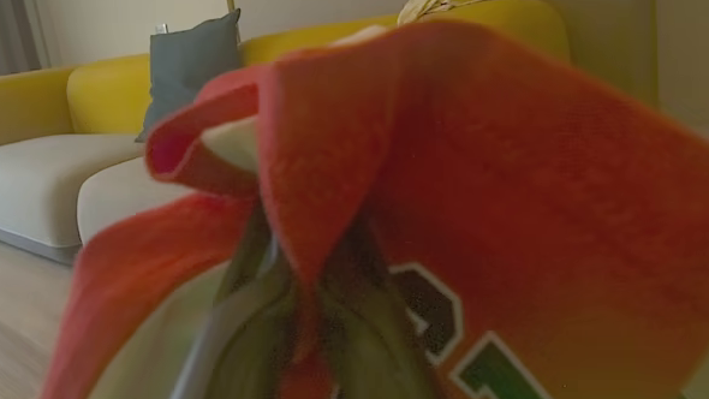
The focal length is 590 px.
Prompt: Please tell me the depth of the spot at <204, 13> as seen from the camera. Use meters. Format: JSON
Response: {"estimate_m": 2.336}

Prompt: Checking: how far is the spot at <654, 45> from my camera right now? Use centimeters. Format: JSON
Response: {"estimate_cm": 156.6}

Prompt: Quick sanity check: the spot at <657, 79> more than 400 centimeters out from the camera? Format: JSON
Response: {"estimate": false}

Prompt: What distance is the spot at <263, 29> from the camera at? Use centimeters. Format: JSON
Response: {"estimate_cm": 201.5}

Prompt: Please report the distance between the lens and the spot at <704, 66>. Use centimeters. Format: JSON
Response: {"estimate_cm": 154.5}

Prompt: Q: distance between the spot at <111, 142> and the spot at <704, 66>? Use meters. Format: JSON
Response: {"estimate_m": 1.802}

